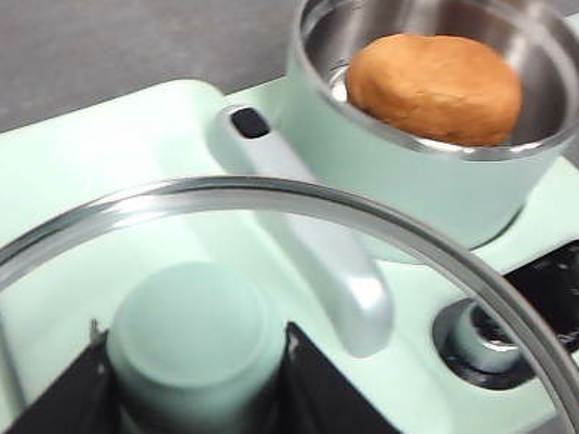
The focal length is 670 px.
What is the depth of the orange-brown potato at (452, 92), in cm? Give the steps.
Actual size ≈ 8.9 cm
Edge pixels: (360, 48), (517, 123)
Apparent size = √((517 - 360)² + (123 - 48)²) = 174 px
Depth = focal length × actual size / apparent size = 670 × 8.9 / 174 = 34.3 cm
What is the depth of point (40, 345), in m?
0.300
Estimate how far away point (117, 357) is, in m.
0.105
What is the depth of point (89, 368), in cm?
10.3
